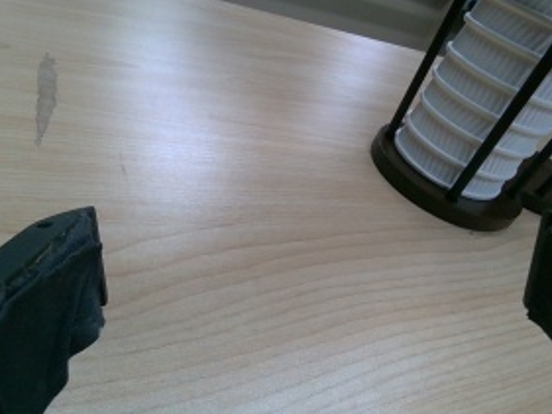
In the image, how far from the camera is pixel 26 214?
15.7 centimetres

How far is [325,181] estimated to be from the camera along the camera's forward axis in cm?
24.7

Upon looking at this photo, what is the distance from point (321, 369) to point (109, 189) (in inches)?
4.49

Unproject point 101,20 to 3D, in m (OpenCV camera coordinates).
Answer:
(-0.128, -0.136, 0.312)

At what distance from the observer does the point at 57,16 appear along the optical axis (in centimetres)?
29.3

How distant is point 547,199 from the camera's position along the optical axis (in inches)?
12.21

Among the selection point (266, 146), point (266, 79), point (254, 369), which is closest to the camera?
point (254, 369)

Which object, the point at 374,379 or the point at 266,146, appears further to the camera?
the point at 266,146

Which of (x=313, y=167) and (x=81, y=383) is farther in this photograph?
(x=313, y=167)

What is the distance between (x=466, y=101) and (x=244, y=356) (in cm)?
18.8

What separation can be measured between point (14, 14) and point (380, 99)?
28.7 centimetres

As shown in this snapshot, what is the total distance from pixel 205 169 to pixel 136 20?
0.188 metres

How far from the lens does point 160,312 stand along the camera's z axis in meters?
0.145

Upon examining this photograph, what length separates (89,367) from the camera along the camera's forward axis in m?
0.122

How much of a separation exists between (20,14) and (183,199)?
19.3 centimetres

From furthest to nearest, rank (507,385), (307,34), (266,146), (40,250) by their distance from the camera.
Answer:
(307,34)
(266,146)
(507,385)
(40,250)

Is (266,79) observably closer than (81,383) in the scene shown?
No

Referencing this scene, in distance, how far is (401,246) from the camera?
0.223 m

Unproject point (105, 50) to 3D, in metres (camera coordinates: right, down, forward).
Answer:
(-0.112, -0.103, 0.278)

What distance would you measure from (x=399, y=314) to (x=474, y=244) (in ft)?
0.313

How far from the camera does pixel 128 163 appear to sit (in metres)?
0.199

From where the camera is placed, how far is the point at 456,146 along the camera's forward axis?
0.251 meters

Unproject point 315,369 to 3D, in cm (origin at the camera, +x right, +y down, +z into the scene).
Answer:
(1.4, 5.7, 14.8)
